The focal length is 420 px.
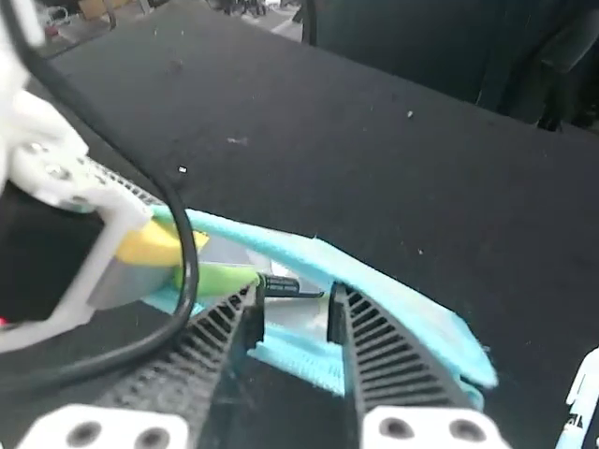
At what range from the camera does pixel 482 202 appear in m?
0.359

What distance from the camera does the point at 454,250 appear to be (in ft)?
1.096

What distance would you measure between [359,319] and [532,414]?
21.9cm

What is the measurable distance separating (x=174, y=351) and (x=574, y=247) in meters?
0.332

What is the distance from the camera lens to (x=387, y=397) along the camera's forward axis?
8.5 centimetres

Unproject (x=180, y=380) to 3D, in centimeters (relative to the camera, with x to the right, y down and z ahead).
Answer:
(-2.3, 3.3, 8.7)

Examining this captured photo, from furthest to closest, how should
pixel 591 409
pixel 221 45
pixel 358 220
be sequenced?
pixel 221 45, pixel 358 220, pixel 591 409

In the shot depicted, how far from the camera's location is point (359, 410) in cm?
8.1

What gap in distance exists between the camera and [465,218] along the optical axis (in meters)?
0.351

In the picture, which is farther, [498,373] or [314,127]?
[314,127]

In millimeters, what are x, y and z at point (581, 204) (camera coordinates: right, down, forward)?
(234, -12, 348)

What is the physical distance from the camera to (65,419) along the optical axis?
0.073 m

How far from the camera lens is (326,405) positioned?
275 mm

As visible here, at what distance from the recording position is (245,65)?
0.513 m

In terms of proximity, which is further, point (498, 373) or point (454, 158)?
point (454, 158)

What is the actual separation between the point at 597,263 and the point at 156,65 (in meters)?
0.506

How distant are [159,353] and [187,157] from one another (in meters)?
0.353

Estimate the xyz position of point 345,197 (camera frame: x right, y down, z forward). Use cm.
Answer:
(4.6, -1.9, 37.4)

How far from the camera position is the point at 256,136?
1.429 feet

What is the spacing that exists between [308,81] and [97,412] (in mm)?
453

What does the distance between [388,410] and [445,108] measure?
1.342ft

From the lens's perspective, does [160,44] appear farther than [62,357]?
Yes

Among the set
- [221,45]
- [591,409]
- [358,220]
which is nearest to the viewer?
[591,409]
